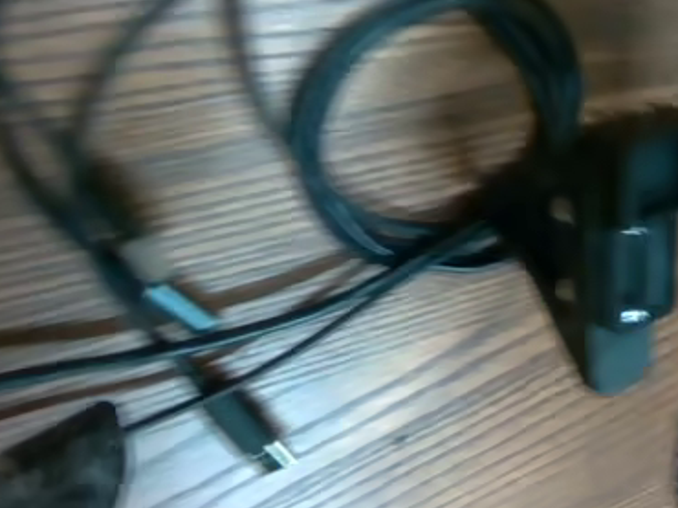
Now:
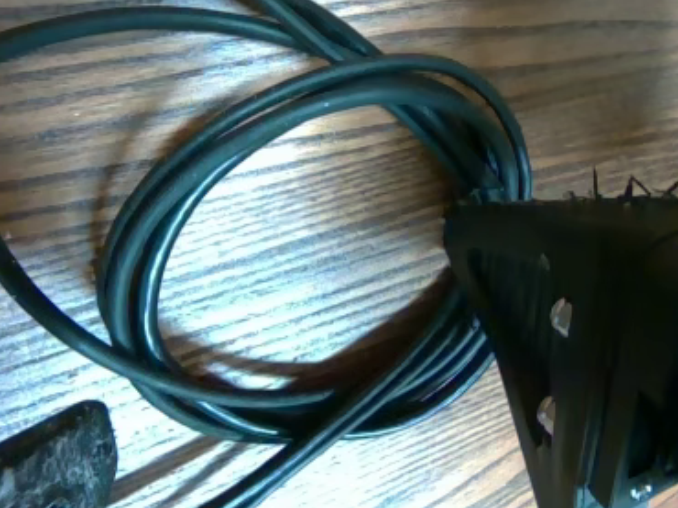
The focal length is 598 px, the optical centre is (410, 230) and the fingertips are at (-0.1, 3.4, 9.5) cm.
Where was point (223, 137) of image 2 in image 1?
[393, 11]
